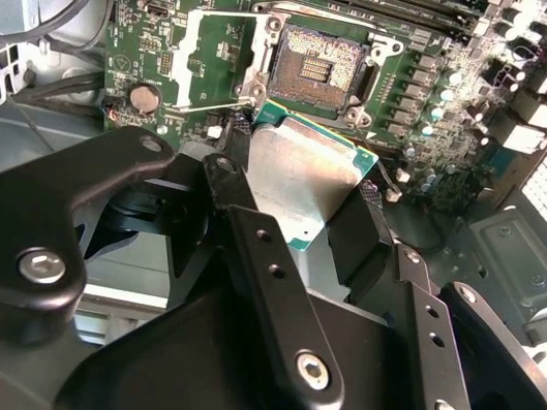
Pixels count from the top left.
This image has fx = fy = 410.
(1) Figure out whether the spot at (173, 229) or the cpu cover at (211, 57) is nearer the camera.
Solution: the spot at (173, 229)
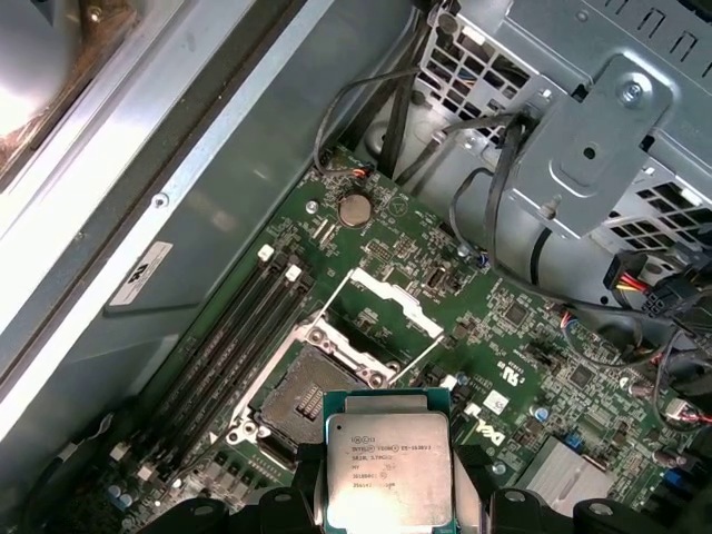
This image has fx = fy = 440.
(2) Figure out whether the spot at (207, 404) or the perforated drive cage at (476, 69) is nearer the camera.
Solution: the perforated drive cage at (476, 69)
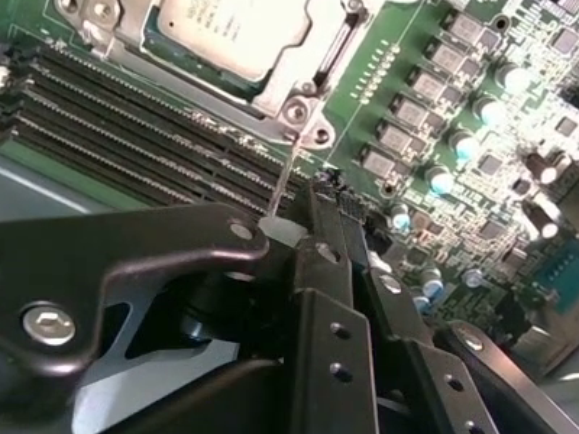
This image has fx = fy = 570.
(3) Figure out whether the spot at (377, 381) or the green motherboard at (479, 77) is nearer the camera.
Solution: the spot at (377, 381)
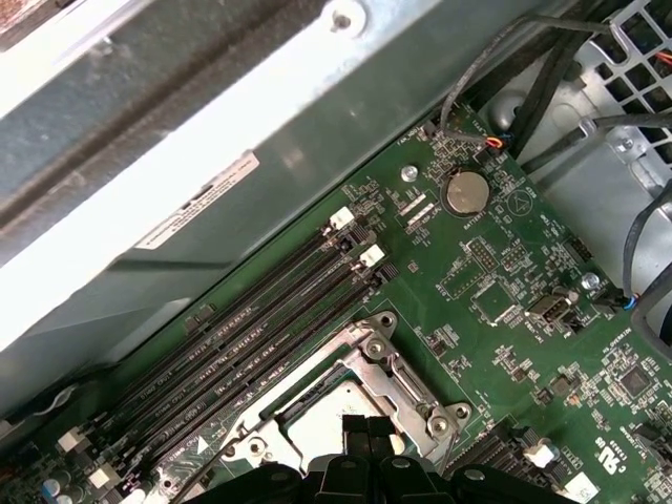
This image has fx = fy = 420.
(4) Figure out whether the coin battery at (467, 193) or the spot at (207, 201) is nearer the camera.
Solution: the spot at (207, 201)
